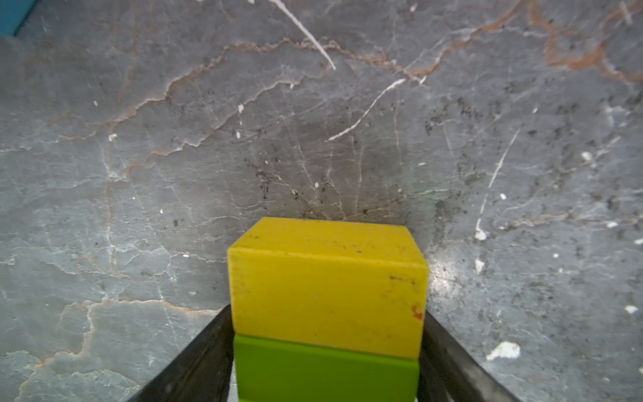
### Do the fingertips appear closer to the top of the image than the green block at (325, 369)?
Yes

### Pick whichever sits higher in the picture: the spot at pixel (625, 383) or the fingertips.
The fingertips

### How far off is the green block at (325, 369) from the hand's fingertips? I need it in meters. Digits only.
0.025

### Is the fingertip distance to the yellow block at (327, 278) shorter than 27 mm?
No

